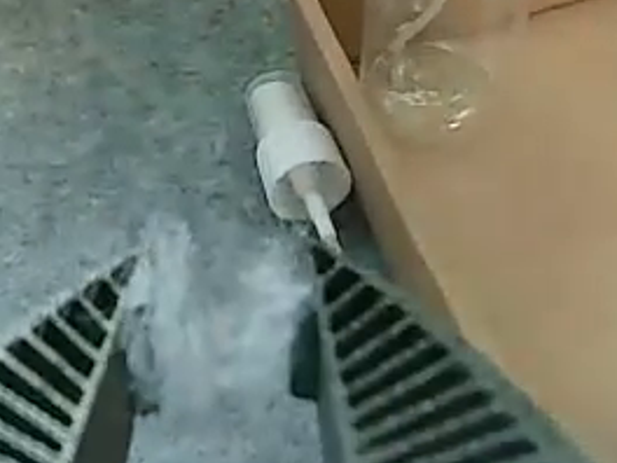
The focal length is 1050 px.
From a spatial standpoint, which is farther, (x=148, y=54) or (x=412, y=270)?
(x=148, y=54)

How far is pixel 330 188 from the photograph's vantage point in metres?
0.29

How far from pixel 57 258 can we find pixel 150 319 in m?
0.17

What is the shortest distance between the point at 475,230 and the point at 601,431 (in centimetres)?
6.0

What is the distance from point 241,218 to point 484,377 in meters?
0.19

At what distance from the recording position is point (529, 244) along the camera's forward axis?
290 mm

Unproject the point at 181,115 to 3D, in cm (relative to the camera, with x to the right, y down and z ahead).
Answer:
(-3.9, -3.5, 31.8)

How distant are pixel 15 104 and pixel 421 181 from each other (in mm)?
127

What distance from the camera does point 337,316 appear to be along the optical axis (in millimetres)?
120

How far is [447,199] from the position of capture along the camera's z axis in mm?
298

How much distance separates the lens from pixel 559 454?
0.320 ft

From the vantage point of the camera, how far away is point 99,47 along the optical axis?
0.34 m

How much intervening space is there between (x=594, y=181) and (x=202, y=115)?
0.11 meters

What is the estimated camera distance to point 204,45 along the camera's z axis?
33.5 centimetres

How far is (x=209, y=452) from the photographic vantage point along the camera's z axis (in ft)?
0.86

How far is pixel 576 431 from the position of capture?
0.26 metres

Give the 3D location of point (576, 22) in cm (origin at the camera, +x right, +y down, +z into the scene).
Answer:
(8.3, -6.5, 33.3)

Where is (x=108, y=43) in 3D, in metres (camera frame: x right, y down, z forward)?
(-0.065, -0.061, 0.336)

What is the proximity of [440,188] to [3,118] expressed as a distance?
5.28 inches
